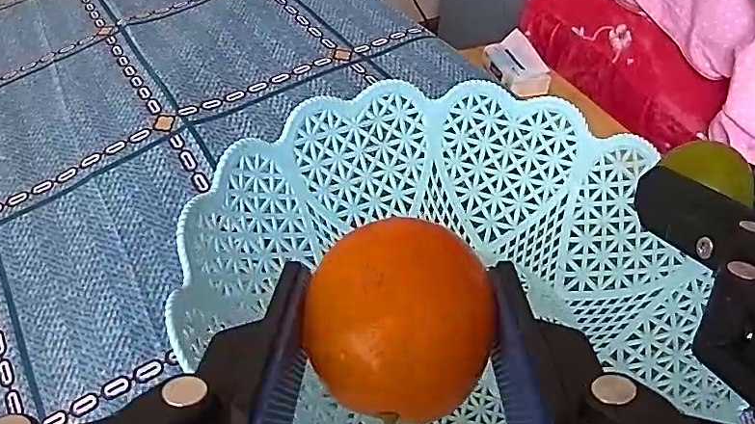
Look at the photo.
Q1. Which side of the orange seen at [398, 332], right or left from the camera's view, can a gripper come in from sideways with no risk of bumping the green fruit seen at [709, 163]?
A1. Left

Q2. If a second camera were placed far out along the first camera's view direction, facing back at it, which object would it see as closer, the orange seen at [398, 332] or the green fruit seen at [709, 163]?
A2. The green fruit

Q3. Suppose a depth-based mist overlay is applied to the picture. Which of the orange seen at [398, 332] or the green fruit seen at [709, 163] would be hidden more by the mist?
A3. The green fruit

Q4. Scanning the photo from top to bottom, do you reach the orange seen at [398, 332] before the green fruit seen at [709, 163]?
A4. No

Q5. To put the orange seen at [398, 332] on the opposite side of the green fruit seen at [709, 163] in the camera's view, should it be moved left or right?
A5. Right

